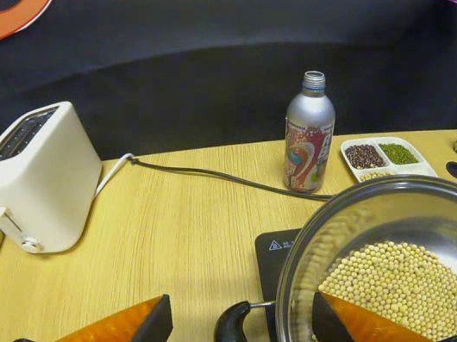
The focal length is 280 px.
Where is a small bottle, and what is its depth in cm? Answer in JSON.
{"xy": [308, 135], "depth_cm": 31.8}
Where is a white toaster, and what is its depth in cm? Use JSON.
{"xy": [32, 180], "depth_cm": 25.0}
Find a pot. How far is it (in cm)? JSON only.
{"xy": [423, 210], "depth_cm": 22.1}
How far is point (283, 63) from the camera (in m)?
0.461
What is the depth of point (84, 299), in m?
0.273
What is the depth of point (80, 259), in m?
0.318
